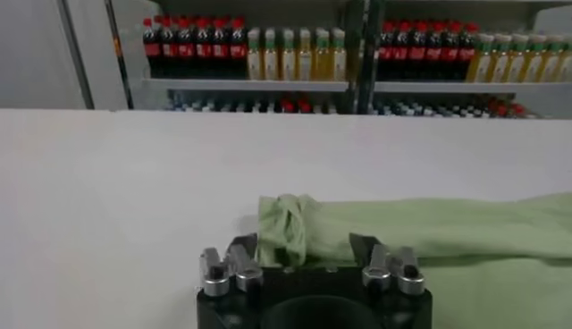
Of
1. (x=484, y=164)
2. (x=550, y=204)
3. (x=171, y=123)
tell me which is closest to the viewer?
(x=550, y=204)

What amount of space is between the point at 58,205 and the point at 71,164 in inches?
4.23

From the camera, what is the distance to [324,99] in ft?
4.960

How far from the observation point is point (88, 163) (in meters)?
0.407

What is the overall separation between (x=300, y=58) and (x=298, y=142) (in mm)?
870

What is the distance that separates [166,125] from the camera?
54.1cm

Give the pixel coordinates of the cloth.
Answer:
(290,228)

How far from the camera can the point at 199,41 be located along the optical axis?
1.219 meters

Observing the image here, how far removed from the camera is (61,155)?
427mm

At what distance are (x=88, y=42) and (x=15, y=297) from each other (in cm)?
204.9

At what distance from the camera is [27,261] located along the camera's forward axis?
0.826ft

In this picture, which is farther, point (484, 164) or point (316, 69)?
point (316, 69)

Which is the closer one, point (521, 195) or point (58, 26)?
point (521, 195)

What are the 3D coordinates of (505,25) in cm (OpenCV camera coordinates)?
(113.3, -74.1, 150.9)

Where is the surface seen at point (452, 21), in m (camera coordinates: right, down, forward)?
(0.827, -0.734, 1.449)

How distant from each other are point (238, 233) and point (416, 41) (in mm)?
1263

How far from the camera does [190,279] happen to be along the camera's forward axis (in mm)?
238

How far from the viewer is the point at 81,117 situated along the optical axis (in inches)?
22.35
